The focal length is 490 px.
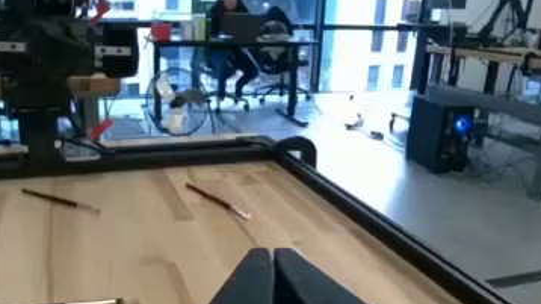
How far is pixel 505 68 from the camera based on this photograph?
12.542ft

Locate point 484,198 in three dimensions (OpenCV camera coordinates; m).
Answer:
(1.303, 0.293, 3.104)

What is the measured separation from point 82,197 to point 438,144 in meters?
3.177

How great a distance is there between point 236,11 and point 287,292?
15.253 ft

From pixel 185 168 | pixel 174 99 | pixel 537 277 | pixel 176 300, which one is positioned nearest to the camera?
pixel 176 300

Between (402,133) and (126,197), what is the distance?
12.570 feet

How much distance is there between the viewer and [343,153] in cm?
385.5

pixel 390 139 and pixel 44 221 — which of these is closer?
pixel 44 221

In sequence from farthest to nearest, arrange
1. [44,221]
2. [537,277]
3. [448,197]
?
1. [448,197]
2. [537,277]
3. [44,221]

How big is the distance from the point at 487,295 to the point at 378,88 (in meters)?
4.834

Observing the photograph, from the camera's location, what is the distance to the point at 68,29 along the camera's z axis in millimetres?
549

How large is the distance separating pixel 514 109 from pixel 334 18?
6.783 feet

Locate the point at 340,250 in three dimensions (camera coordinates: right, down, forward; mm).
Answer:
(74, 105, 525)

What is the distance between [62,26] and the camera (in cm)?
54.5

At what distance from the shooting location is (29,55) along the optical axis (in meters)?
0.515

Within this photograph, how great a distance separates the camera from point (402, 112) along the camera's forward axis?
455.9 centimetres

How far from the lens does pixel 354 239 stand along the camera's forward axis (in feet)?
1.811

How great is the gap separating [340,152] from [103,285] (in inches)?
139.15

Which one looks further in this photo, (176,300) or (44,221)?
(44,221)

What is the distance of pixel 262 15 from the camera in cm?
452.2

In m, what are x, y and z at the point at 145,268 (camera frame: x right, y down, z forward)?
(-0.121, 0.113, 0.464)

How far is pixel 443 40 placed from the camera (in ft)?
13.709

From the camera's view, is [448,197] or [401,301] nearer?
[401,301]
